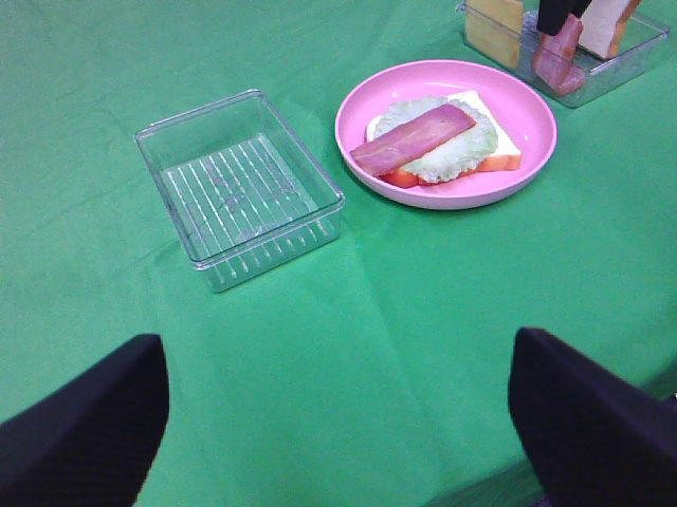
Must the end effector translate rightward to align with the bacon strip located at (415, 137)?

yep

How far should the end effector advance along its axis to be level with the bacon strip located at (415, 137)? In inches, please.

16 in

